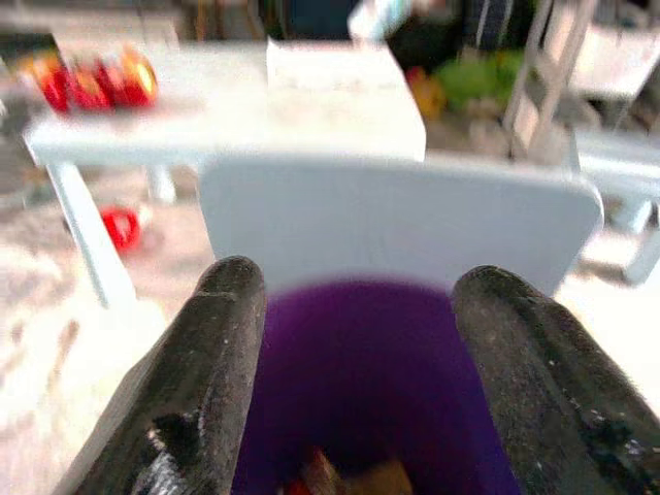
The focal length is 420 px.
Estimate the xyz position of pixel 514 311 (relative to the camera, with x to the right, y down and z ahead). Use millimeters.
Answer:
(34, 12, 79)

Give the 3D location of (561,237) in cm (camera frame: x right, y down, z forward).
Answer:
(20.9, -0.8, 38.2)

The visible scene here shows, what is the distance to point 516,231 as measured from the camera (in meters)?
0.383

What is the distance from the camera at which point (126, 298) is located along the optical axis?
1.001 meters

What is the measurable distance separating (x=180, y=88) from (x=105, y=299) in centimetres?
51.3

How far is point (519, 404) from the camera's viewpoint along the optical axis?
0.241ft

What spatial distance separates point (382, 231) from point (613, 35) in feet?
3.669

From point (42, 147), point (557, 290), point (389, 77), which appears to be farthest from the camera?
point (389, 77)

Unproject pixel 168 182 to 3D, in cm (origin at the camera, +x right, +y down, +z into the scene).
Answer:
(-50.7, -19.6, 128.0)

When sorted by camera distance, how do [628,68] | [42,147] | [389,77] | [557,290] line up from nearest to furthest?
[557,290] < [42,147] < [389,77] < [628,68]

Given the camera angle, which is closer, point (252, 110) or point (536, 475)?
point (536, 475)

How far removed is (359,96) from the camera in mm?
863

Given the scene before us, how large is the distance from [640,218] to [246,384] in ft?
4.939

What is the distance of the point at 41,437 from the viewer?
807 millimetres

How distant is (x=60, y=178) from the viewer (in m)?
0.760

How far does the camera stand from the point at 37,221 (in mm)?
1231

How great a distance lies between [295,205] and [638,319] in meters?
1.035

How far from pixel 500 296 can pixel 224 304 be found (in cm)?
5.4

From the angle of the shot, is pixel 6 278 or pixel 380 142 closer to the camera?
pixel 380 142

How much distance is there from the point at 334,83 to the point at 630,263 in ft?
3.031

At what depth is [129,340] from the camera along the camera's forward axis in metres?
0.959

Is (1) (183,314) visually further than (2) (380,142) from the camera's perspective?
No

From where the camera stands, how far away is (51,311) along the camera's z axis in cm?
100.9
